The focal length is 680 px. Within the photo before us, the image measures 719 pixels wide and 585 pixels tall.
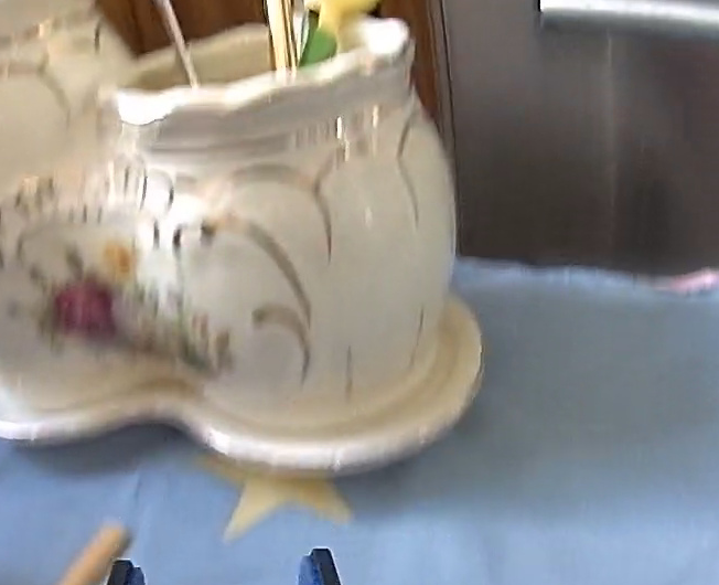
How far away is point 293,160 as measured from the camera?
144mm

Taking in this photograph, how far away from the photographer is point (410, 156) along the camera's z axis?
0.523ft

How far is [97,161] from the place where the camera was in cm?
16.1

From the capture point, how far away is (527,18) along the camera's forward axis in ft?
1.176

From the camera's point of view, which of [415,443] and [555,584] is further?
[415,443]

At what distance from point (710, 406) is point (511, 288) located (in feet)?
0.300

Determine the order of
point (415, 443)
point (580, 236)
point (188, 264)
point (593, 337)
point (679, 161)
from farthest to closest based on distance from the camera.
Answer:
point (580, 236), point (679, 161), point (593, 337), point (415, 443), point (188, 264)

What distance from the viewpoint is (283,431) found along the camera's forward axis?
0.181 meters

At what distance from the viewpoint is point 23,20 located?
15.0 centimetres

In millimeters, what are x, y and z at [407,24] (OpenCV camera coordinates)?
(33, -155, 373)

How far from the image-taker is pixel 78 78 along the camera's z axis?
0.163 metres

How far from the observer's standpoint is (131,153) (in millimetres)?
152

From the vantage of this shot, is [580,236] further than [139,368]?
Yes

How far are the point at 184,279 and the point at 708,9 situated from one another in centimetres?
30.4

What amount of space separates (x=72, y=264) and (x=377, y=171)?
3.25 inches

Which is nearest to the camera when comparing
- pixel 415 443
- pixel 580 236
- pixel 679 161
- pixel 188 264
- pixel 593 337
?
pixel 188 264

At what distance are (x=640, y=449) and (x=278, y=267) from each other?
126 millimetres

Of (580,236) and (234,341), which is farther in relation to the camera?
(580,236)

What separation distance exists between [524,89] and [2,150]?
1.004 feet

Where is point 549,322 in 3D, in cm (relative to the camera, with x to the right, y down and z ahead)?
(7.1, 0.9, 24.7)

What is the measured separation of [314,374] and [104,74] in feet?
0.322

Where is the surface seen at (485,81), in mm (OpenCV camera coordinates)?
(77, -125, 383)

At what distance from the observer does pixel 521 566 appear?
6.44 inches
